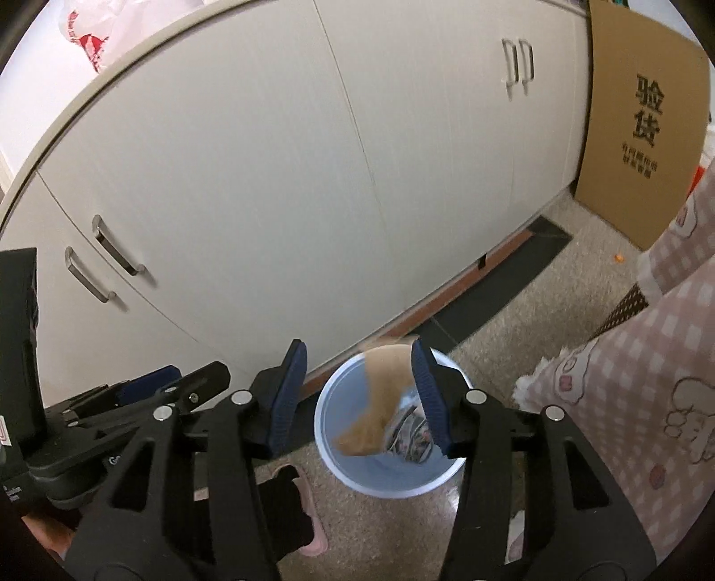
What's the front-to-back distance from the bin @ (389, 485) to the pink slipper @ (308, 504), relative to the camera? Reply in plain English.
Seen from the camera, the pink slipper @ (308, 504) lies further off than the bin @ (389, 485) by about 0.122 metres.
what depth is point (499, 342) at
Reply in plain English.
Relative to the camera, point (499, 342) sits at a depth of 0.626 metres.
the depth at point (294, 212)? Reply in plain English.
From the viewpoint of this photo, point (294, 212) is 0.361 metres away.
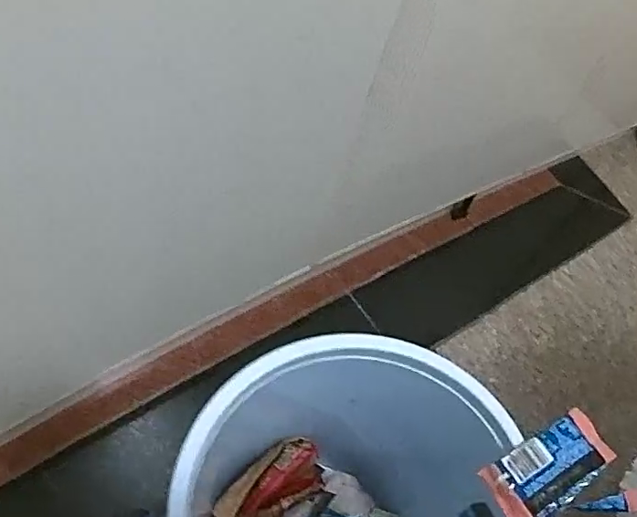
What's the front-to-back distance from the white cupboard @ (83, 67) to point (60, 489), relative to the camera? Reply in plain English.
Seen from the camera, point (60, 489) lies further off than the white cupboard @ (83, 67) by about 0.261 metres.
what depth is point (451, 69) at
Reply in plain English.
Relative to the camera, point (451, 69) sits at a depth of 0.451 metres.
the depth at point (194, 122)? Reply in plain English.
From the viewpoint of this photo, point (194, 122) is 0.328 metres away.
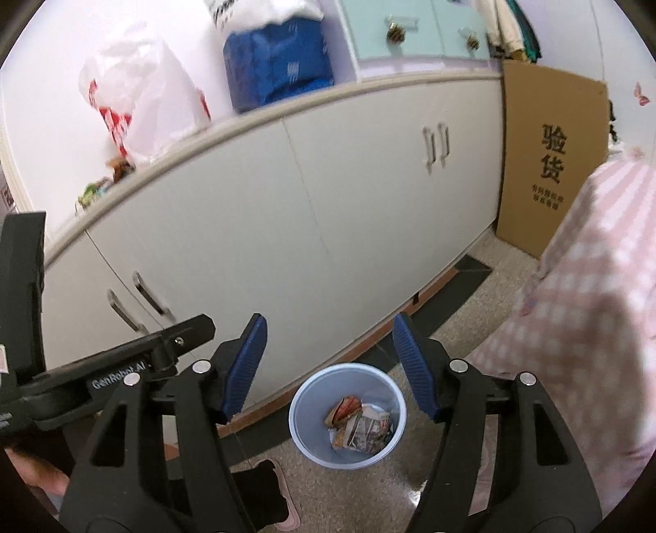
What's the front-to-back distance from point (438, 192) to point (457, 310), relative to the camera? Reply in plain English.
Seen from the camera, point (457, 310) lies further off than point (438, 192) by about 0.158 metres.
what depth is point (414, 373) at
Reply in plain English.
Relative to the camera, point (414, 373) sits at a depth of 0.084 metres.
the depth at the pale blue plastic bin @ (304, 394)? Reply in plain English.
From the viewpoint of this photo, the pale blue plastic bin @ (304, 394) is 0.505 metres away.
